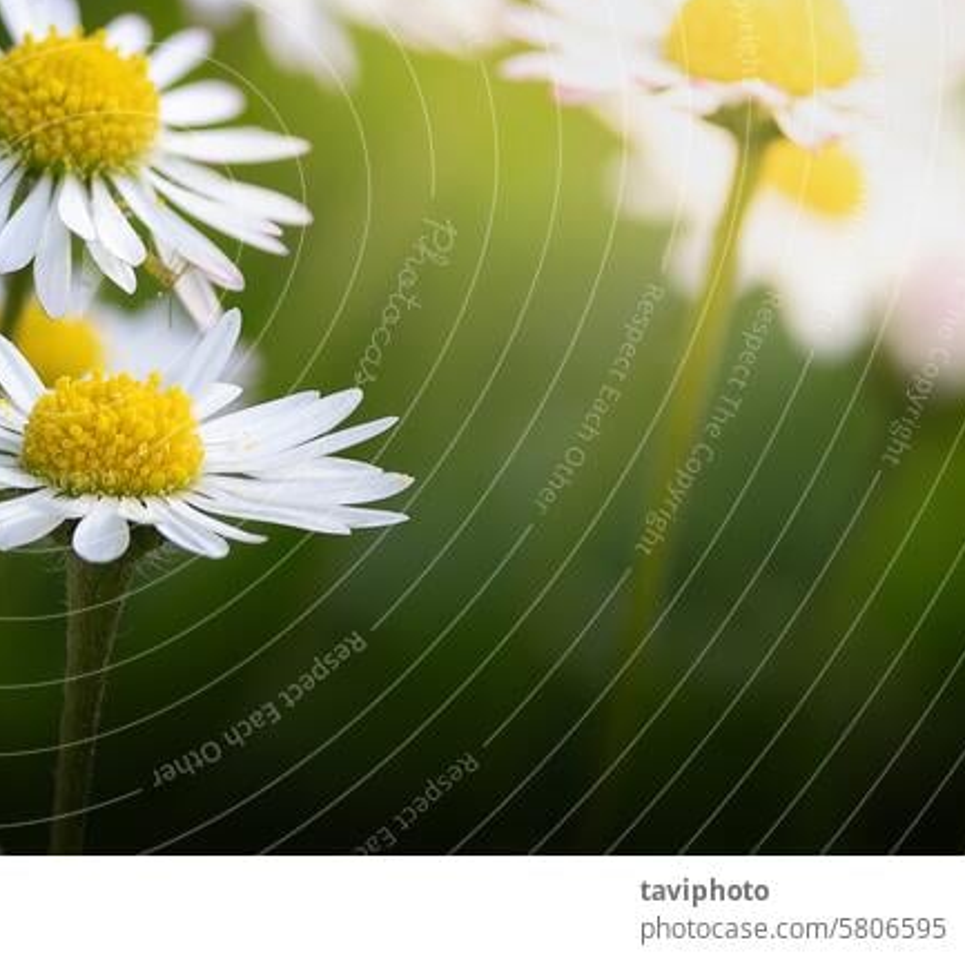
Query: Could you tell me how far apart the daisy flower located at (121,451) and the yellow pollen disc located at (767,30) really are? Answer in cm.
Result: approximately 3.6 cm
